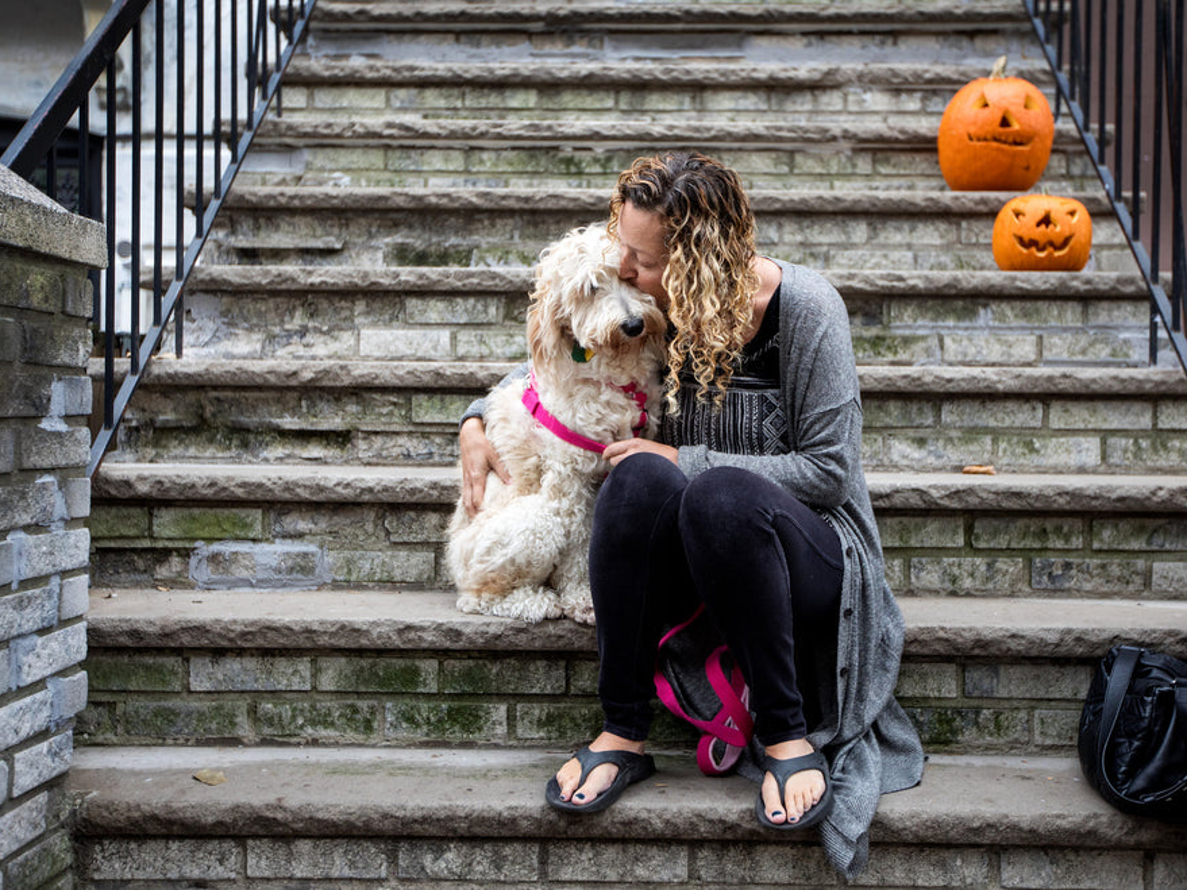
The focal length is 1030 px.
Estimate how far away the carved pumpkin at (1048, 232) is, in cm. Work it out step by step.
Endpoints: (992, 234), (1091, 233)
True size ≈ 34.9 cm
Size in pixels = sqrt((1091 - 992)^2 + (234 - 233)^2) = 99 px
Depth = focal length * true size / size in pixels = 1030 * 34.9 / 99 = 363.1 cm
